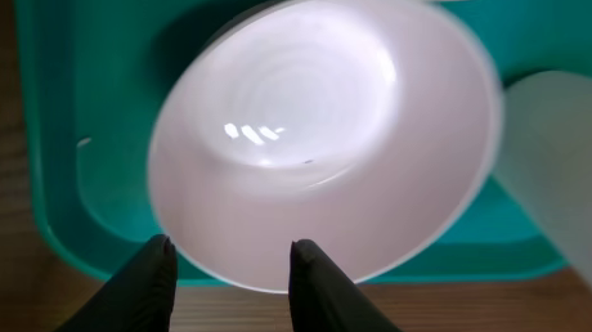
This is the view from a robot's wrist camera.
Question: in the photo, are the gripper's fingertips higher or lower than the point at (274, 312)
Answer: In the photo, the gripper's fingertips appear higher than the point at (274, 312).

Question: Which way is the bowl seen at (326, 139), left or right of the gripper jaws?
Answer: Right!

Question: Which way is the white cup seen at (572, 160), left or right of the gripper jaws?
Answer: Right!

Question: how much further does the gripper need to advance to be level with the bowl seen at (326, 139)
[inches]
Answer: 3.6 in more.

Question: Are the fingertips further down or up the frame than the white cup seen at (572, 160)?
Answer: In the frame, the fingertips appear further down.

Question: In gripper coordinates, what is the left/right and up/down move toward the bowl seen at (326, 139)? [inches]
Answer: The gripper should go 1.6 in to the right and 0.9 in down.

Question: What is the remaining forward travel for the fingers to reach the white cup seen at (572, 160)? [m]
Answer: Looks like 0.055 m.

